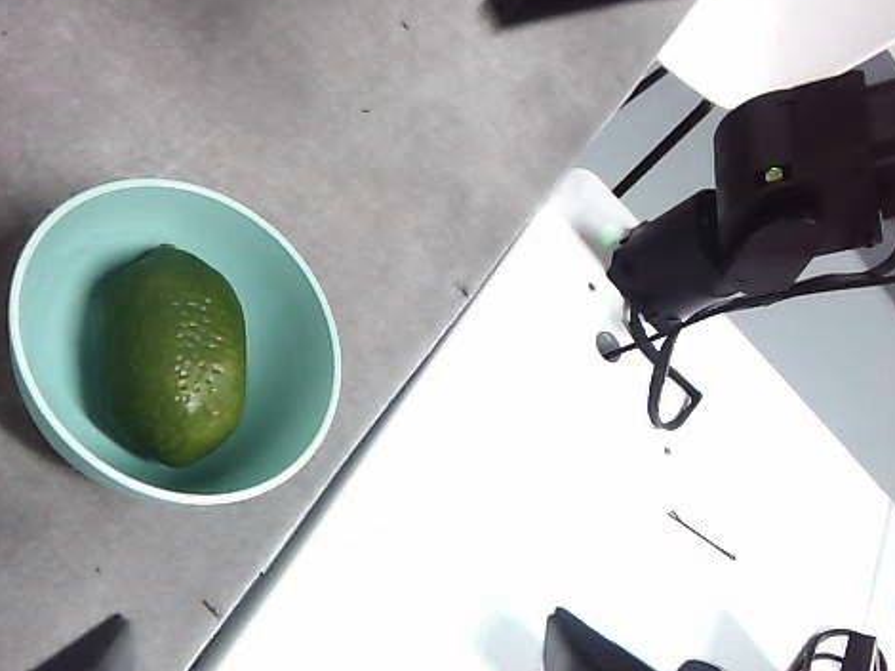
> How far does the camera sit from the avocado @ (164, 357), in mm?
Roughly 297mm from the viewpoint.
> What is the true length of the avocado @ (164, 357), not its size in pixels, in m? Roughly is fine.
0.08m, roughly.
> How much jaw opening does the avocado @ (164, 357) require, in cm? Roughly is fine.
I'd put it at 5cm.
